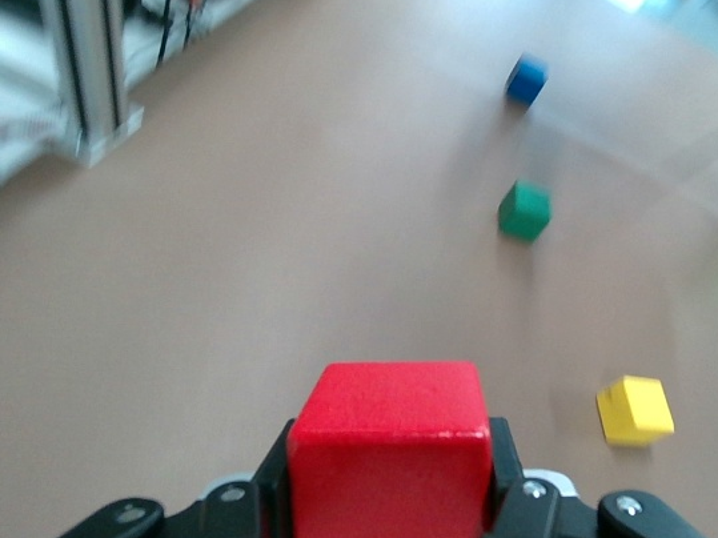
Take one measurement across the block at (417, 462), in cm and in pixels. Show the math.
Real size: about 4.9 cm
Endpoints: (288, 462), (490, 462)
Apparent size = 490 - 288 = 202 px
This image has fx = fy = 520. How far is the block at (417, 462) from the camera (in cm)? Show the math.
Depth = focal length * real size / apparent size = 520 * 4.9 / 202 = 12.6 cm
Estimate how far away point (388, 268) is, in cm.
55.9
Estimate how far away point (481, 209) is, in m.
0.677
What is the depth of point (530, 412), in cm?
51.7
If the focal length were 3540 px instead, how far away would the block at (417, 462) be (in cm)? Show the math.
Depth = focal length * real size / apparent size = 3540 * 4.9 / 202 = 85.9 cm
